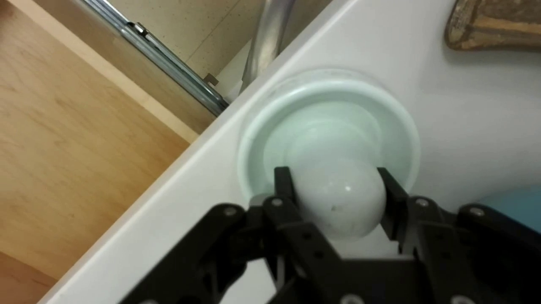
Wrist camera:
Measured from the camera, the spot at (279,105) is 15 cm away.
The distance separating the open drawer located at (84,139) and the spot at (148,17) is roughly 61 cm.
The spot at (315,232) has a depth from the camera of 10 cm.
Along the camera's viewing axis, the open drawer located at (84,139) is 37 cm out.
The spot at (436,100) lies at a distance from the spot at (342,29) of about 7 cm.
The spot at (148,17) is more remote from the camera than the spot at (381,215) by 70 cm.
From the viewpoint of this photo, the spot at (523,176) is 21 cm away.
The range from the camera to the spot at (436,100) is 18 cm.
